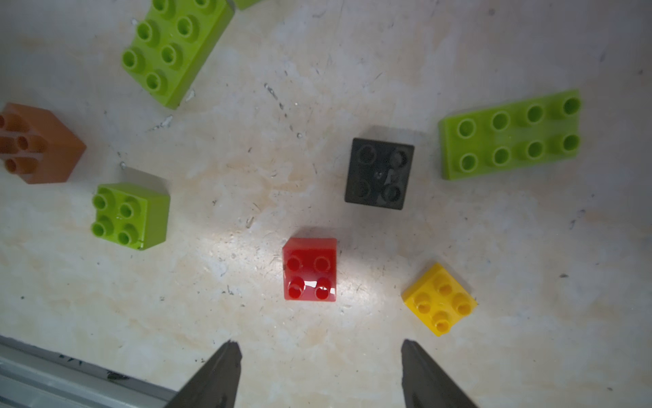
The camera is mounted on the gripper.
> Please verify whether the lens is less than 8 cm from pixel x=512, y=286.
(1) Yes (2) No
2
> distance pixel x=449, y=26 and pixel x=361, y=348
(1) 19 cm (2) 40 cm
1
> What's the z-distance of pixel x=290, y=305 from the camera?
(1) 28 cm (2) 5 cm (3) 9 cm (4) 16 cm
4
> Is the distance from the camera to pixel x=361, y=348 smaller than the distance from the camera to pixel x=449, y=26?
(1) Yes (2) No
2
